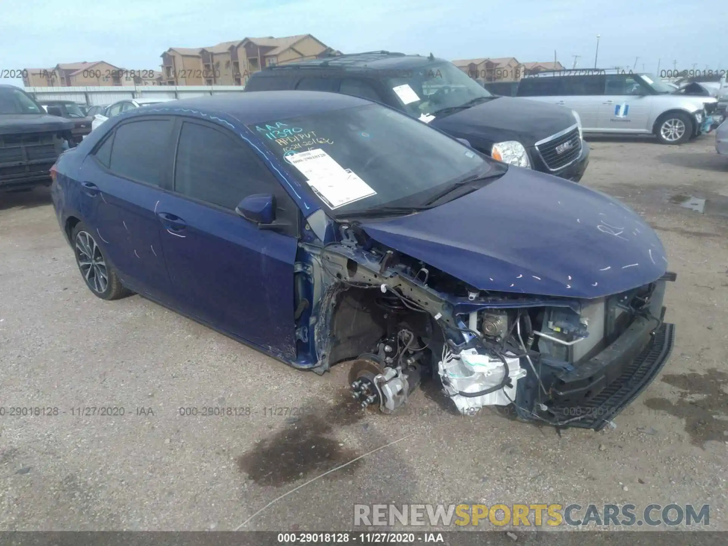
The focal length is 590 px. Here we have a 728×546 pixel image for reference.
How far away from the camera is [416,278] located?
9.08ft

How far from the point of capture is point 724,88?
57.8 ft

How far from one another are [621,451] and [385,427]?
1.19 m

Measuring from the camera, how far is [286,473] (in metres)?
2.90

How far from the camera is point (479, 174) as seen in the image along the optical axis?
3854 mm

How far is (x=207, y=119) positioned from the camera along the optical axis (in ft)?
12.1

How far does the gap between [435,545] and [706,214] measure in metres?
5.94

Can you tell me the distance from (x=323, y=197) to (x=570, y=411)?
164 centimetres

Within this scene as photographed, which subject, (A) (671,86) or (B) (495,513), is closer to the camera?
(B) (495,513)

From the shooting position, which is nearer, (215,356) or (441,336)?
(441,336)

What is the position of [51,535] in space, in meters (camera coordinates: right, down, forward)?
(-1.39, 1.17, 2.61)

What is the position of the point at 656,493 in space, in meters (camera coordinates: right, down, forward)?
(1.30, 0.98, 2.62)

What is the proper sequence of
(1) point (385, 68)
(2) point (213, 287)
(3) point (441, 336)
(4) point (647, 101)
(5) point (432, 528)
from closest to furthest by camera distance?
(5) point (432, 528)
(3) point (441, 336)
(2) point (213, 287)
(1) point (385, 68)
(4) point (647, 101)

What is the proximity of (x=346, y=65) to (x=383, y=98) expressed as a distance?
96 centimetres

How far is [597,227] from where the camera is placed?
3.06m

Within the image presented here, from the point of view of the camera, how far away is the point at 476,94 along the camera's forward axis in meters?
7.59

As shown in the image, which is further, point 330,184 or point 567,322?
point 330,184

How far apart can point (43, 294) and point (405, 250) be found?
13.4 feet

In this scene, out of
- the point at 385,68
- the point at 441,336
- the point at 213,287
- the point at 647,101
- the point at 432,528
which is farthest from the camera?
the point at 647,101

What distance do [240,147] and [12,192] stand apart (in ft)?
28.8

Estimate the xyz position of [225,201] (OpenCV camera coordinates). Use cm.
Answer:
(-82, -43, 350)

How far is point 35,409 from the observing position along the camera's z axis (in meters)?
3.58

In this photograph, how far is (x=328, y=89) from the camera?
7.17 m
